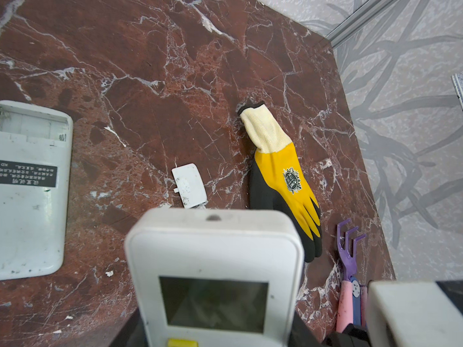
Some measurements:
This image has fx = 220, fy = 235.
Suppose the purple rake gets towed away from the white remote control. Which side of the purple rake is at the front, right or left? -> right
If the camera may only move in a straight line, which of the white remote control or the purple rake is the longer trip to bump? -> the purple rake
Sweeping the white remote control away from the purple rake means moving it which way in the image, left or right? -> left
